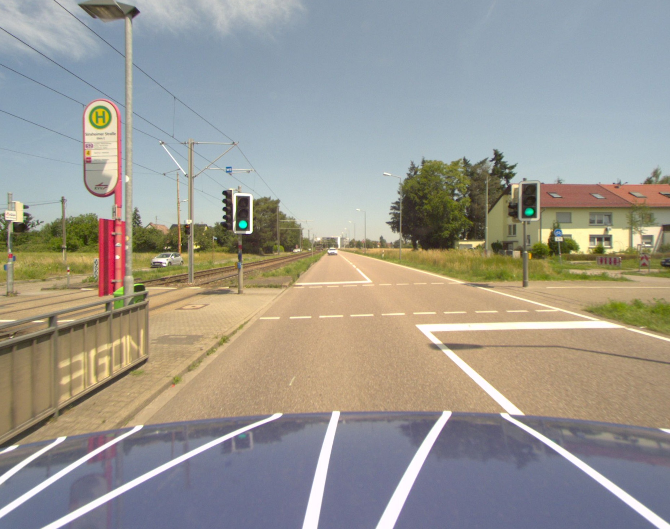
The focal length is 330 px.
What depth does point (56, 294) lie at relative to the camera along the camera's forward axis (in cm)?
1316

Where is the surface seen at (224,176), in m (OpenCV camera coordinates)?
(-5.66, -4.53, 16.67)

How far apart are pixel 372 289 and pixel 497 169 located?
65.8 metres

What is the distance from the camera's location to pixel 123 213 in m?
3.94

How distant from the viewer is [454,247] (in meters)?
54.7

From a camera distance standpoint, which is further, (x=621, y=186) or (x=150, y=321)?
(x=621, y=186)

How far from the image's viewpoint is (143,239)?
262 feet

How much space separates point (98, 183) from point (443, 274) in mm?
17352

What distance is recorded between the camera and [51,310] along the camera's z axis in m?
9.78

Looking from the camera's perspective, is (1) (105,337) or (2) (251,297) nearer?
(1) (105,337)

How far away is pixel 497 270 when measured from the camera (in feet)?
52.5

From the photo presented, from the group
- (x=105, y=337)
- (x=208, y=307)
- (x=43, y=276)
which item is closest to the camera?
(x=105, y=337)

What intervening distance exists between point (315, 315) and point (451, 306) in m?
3.72

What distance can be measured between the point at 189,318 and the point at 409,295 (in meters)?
6.88

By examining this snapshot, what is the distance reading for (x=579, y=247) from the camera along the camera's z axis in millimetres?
37267

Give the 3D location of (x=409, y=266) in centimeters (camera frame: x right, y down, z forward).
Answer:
(590, 10, 2593)

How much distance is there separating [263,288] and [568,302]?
10.3m

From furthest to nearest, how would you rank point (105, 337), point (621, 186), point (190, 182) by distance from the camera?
point (621, 186) → point (190, 182) → point (105, 337)

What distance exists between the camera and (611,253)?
40.0 m

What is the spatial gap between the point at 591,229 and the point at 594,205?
294cm

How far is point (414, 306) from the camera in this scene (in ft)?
29.9

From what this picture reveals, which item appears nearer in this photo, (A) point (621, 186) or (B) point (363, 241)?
(A) point (621, 186)

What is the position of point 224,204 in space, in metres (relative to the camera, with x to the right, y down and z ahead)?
(-3.64, -2.01, 10.76)
